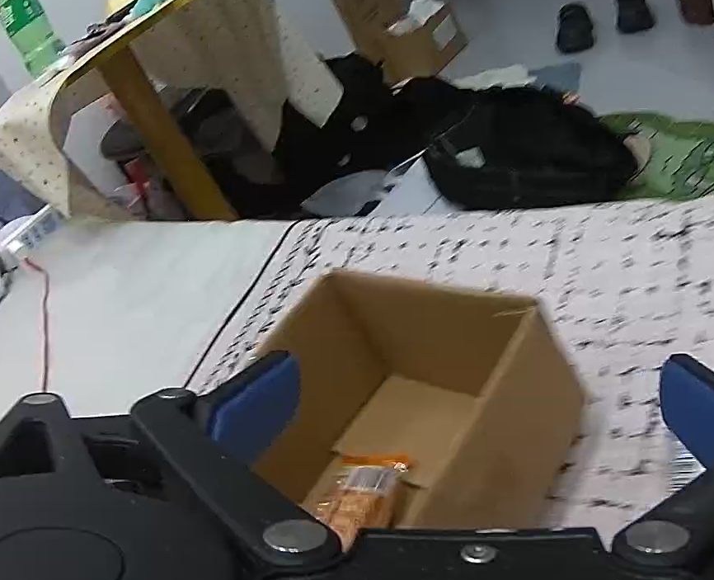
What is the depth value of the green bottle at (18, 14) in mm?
Roughly 862 millimetres
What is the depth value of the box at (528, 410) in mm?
Roughly 273 millimetres
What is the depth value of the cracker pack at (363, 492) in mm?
Roughly 331 millimetres
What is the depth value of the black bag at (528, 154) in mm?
Roughly 1067 millimetres
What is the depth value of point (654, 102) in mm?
Roughly 1273 millimetres
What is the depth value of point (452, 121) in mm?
Roughly 1237 millimetres
